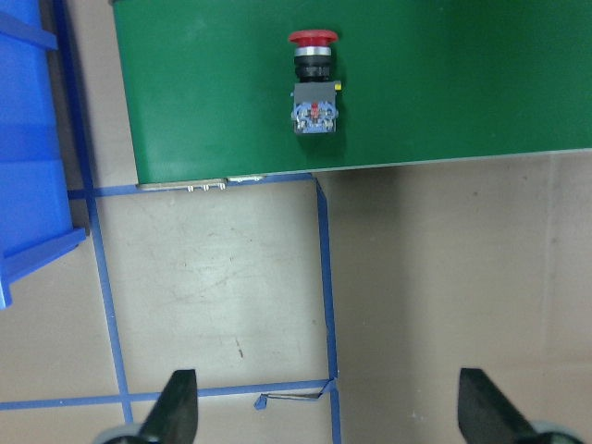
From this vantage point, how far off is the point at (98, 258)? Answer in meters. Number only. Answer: 0.462
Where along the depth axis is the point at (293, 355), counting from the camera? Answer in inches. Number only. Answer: 19.1
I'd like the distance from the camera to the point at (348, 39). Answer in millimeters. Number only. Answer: 354
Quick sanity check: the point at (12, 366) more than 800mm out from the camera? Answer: No.
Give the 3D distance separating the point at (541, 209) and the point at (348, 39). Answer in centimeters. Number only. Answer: 27.6
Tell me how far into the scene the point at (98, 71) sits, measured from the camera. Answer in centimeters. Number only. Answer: 42.3
